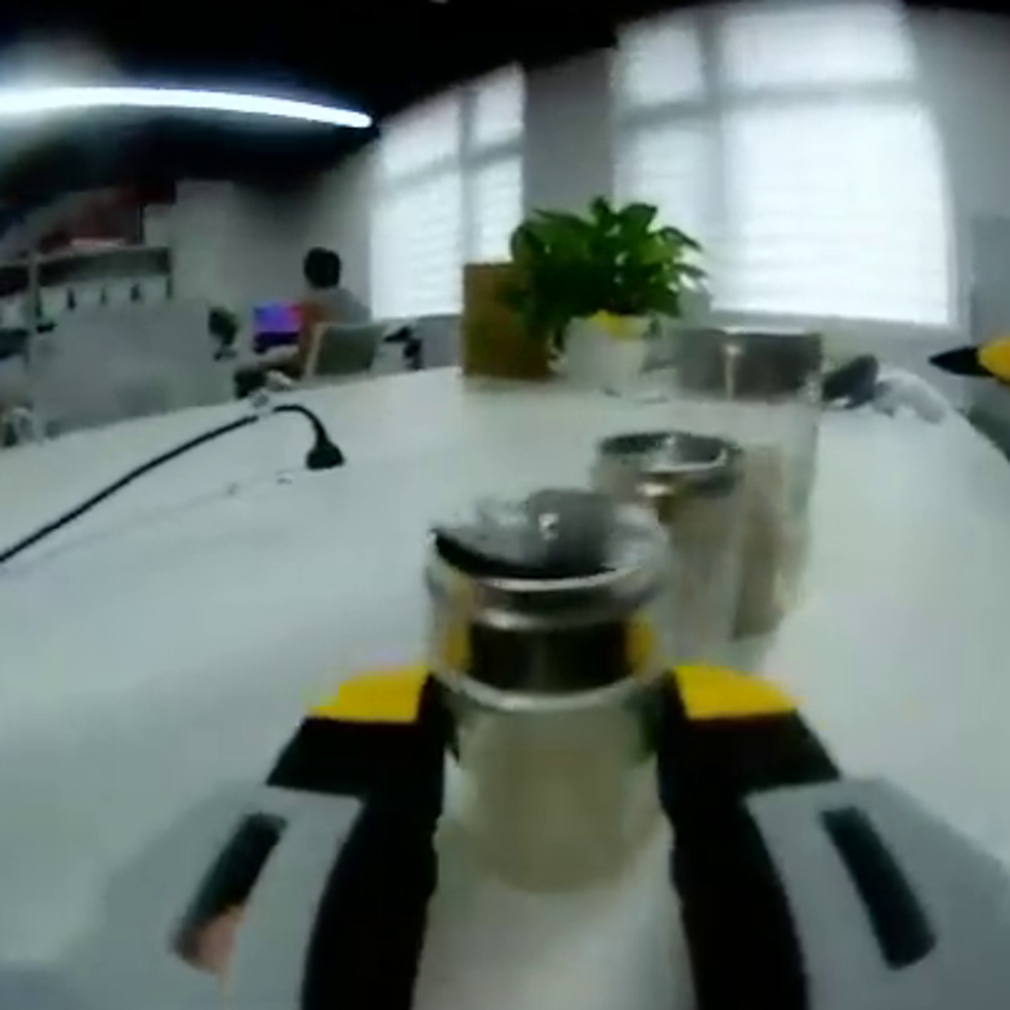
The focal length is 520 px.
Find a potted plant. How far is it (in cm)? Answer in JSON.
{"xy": [597, 273], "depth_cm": 91.6}
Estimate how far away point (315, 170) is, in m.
4.409
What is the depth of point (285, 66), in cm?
247.9
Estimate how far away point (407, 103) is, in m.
3.463
